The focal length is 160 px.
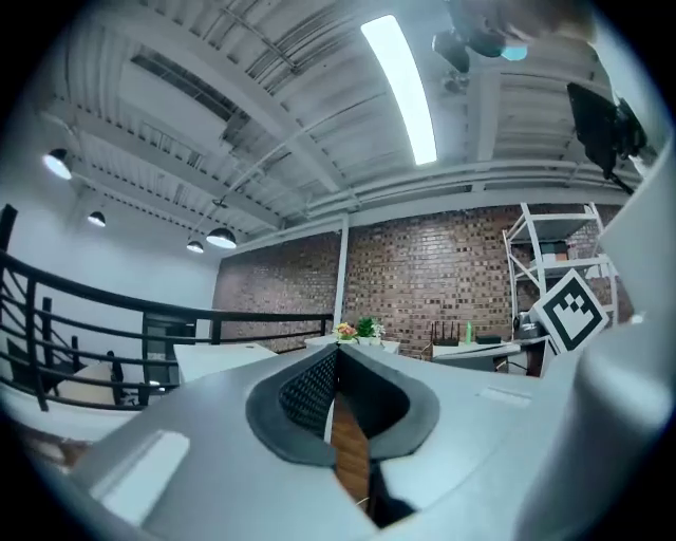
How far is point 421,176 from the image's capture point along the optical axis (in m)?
1.607

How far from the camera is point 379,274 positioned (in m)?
2.153

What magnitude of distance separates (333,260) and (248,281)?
2.716 meters

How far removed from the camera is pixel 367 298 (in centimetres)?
216.4

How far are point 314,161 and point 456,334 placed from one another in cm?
257.5

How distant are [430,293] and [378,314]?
0.706m

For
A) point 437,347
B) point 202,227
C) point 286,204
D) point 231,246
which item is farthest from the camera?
point 202,227

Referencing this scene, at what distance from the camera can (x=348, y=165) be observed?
2040 millimetres

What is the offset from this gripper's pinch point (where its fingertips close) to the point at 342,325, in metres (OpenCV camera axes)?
(0.030, 0.553, 1.514)

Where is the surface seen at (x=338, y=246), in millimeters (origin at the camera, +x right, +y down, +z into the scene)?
(-11, -368, 2646)

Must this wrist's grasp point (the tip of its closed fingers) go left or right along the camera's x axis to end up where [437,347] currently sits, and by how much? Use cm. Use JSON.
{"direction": "right", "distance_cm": 95.5}

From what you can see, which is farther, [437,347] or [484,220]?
[484,220]

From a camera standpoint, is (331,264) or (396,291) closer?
(396,291)

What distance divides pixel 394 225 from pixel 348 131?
137.9 cm

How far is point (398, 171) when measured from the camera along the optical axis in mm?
2035

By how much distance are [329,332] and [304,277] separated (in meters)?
1.095

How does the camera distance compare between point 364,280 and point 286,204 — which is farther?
point 286,204

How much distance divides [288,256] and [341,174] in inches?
75.65

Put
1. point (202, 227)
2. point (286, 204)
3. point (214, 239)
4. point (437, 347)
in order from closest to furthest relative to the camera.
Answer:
point (437, 347), point (214, 239), point (286, 204), point (202, 227)

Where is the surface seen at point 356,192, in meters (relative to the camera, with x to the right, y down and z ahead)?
(0.253, -1.111, 2.194)

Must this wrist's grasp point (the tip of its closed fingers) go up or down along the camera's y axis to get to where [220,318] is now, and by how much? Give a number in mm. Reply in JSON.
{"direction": "down", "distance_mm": 336}

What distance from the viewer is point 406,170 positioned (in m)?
1.990

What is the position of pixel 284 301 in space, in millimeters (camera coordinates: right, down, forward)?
(-1074, 653, 3015)

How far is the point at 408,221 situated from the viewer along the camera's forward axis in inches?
82.87

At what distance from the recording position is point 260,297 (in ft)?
11.452

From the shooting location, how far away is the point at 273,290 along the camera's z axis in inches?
129.76

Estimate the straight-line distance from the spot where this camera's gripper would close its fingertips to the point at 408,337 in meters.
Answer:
2.006
